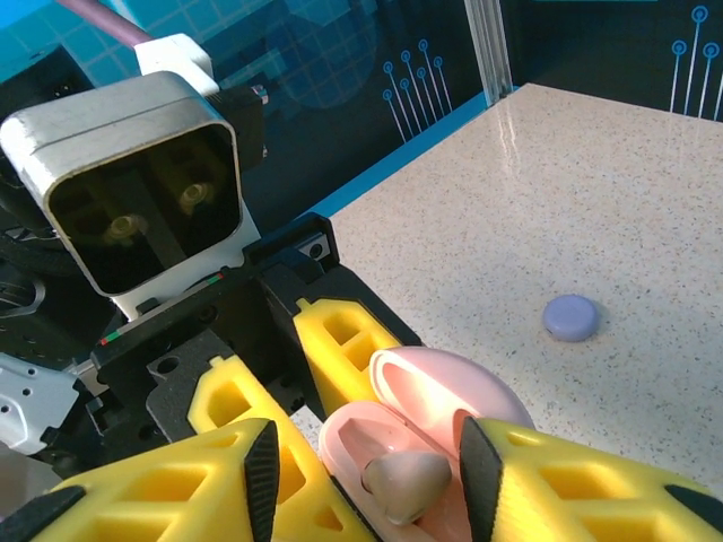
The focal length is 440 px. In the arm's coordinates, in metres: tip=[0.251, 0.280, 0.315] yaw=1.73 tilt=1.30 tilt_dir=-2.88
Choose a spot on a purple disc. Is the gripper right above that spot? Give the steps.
Purple disc: at (571, 317)
Going straight down, the gripper lands at: (379, 451)
Error right in the image ≈ 0.100 m
Error up in the image ≈ 0.234 m
Image right, in the arm's axes = (cos(yaw), sin(yaw)) = (cos(1.73), sin(1.73)) = (-0.159, 0.987)
Image up, in the arm's axes = (-sin(yaw), cos(yaw)) = (-0.987, -0.159)
Move = error right × image right + error up × image up = 0.100 × (-0.159, 0.987) + 0.234 × (-0.987, -0.159) = (-0.247, 0.061) m
New position = tip + move = (0.251, 0.280) + (-0.247, 0.061) = (0.004, 0.341) m
Length of the move = √((-0.247)² + 0.061²) = 0.254 m
Lined up (within 0.02 m)? 0.254 ≥ 0.02, so no
